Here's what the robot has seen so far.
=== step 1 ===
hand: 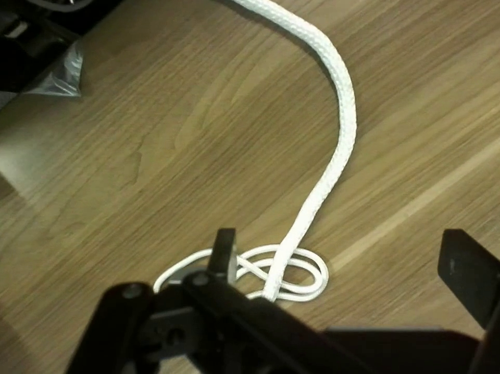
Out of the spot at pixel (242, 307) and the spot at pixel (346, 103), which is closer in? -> The spot at pixel (242, 307)
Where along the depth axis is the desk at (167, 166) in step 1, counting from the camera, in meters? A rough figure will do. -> Roughly 0.33 m
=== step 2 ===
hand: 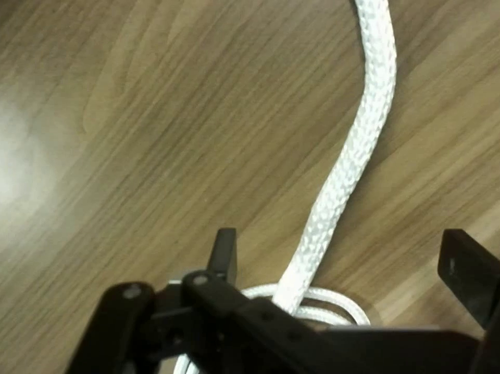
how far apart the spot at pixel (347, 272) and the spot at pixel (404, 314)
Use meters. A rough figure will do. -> Roughly 0.04 m
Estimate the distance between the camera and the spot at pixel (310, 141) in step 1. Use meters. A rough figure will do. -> Roughly 0.33 m
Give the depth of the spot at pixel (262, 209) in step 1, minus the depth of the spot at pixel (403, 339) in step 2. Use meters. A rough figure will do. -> 0.25 m
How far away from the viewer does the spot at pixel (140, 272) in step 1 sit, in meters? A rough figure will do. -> Roughly 0.35 m
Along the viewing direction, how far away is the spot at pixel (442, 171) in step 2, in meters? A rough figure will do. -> Roughly 0.18 m
